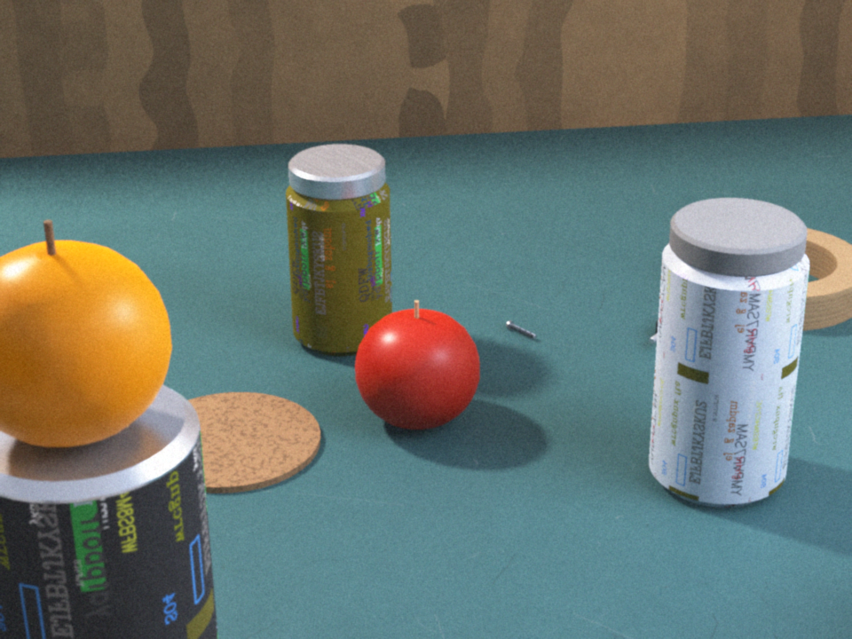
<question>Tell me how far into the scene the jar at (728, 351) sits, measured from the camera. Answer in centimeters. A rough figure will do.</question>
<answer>I'd say 79 cm.</answer>
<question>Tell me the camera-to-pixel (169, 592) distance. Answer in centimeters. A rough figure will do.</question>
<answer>Roughly 49 cm from the viewpoint.</answer>
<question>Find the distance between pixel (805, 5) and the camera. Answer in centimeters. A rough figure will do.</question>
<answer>Looks like 132 cm.</answer>
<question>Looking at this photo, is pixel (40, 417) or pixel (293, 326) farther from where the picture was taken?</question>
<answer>Pixel (293, 326) is further away.</answer>
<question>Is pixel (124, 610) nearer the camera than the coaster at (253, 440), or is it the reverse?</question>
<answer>Looks like pixel (124, 610).</answer>
